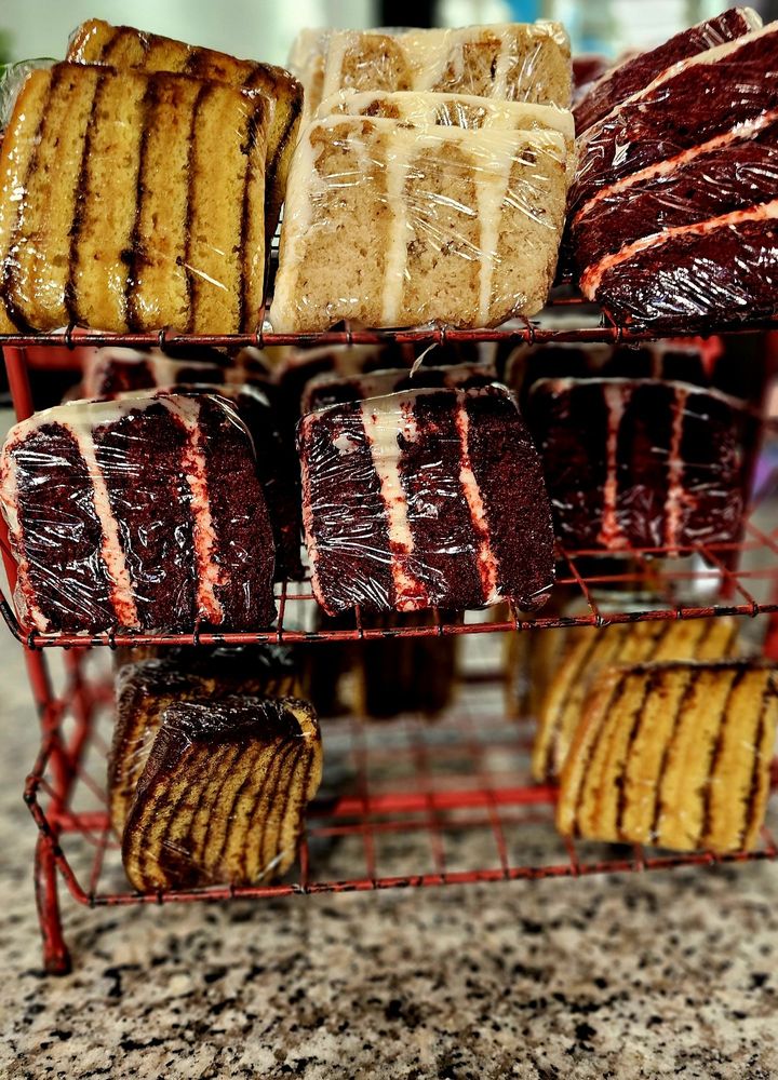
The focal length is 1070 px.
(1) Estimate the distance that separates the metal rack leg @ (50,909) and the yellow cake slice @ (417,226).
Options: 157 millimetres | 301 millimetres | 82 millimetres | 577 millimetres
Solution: 301 millimetres
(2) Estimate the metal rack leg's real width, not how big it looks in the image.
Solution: 8 millimetres
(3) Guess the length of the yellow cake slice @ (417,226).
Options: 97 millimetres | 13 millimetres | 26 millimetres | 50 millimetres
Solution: 97 millimetres
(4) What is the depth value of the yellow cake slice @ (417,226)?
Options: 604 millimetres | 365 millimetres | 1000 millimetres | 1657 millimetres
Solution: 365 millimetres
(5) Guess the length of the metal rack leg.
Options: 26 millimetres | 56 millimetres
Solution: 56 millimetres
